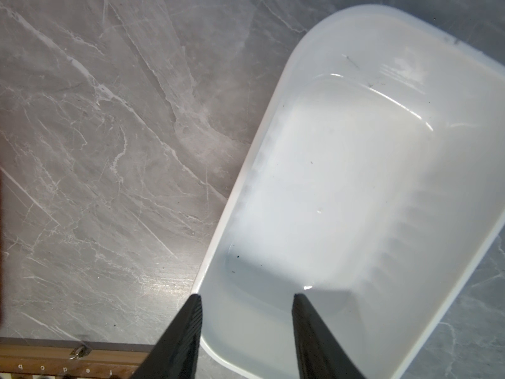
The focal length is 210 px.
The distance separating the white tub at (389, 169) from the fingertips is 173 millimeters.
